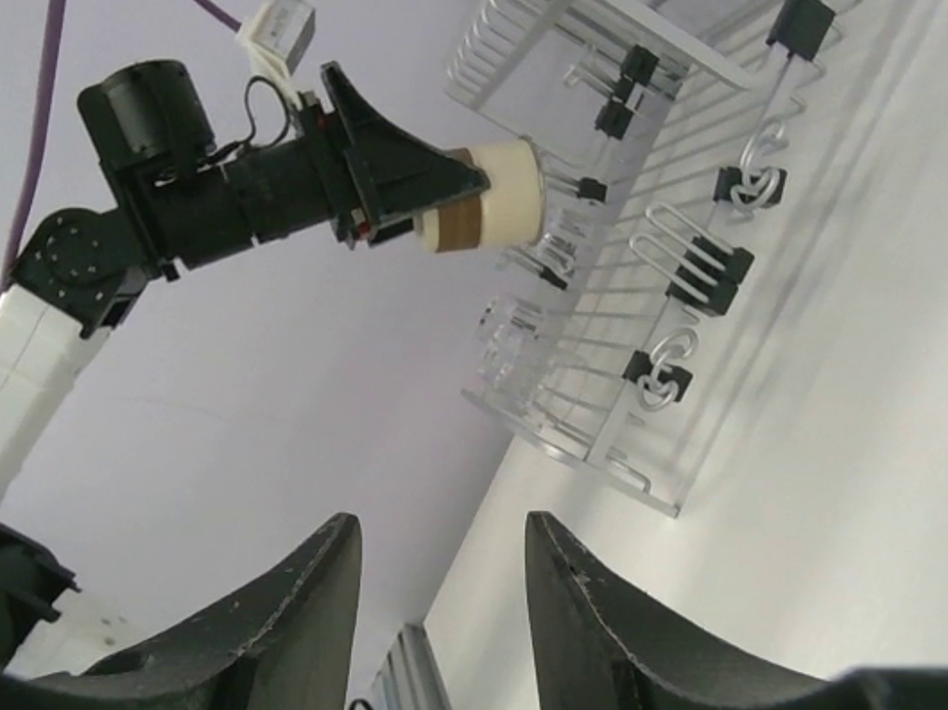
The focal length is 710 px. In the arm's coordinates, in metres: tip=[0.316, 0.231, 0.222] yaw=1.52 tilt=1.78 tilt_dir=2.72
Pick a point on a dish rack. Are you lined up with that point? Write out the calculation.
Dish rack: at (672, 302)
Where the gripper would land if it went straight down: right of the picture
Offset right in the picture ≈ 0.040 m, ignoring height (the point only appears left of the landing spot because of the viewpoint)
Offset up in the picture ≈ 0.287 m
Picture right, in the arm's axes = (cos(yaw), sin(yaw)) = (cos(1.52), sin(1.52)) = (0.051, 0.999)
Picture up, in the arm's axes = (-sin(yaw), cos(yaw)) = (-0.999, 0.051)
Move = offset right * picture right + offset up * picture up = 0.040 * (0.051, 0.999) + 0.287 * (-0.999, 0.051) = (-0.285, 0.055) m
New position = tip + move = (0.316, 0.231) + (-0.285, 0.055) = (0.031, 0.286) m
Distance to move = sqrt((-0.285)^2 + 0.055^2) = 0.290 m
Lined up (within 0.02 m)? 0.290 >= 0.02, so no
